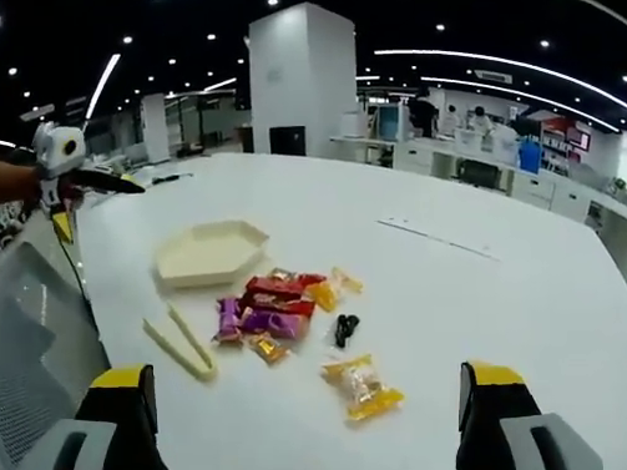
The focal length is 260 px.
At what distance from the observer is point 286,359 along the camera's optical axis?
0.260 metres

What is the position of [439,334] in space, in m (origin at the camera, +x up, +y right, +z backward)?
(-0.120, 0.155, -0.280)

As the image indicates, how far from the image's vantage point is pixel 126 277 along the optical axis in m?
0.397

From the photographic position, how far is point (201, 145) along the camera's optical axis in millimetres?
5780

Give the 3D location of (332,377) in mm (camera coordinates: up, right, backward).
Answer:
(-141, 19, -235)

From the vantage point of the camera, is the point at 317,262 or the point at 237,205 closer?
the point at 317,262

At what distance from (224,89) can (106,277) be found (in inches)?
264.84

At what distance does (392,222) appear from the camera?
59.0 centimetres

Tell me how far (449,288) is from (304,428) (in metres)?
0.292

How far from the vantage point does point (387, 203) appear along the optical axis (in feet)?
2.361

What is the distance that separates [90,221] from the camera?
0.713m

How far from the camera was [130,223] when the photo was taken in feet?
2.123

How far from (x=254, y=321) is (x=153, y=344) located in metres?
0.138

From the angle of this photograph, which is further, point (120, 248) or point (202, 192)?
point (202, 192)

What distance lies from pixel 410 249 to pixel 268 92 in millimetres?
3262

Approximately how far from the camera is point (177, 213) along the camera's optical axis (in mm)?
690

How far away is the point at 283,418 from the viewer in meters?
0.194

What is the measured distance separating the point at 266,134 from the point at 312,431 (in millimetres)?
3514

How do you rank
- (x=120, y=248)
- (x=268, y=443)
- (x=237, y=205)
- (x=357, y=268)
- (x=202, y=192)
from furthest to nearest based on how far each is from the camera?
(x=202, y=192)
(x=237, y=205)
(x=120, y=248)
(x=357, y=268)
(x=268, y=443)

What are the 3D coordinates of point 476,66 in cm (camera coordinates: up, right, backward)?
(394.8, 374.7, -427.0)

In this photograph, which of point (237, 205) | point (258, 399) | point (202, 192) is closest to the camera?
point (258, 399)

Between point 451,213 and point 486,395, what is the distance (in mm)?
678

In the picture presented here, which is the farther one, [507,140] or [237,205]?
[507,140]
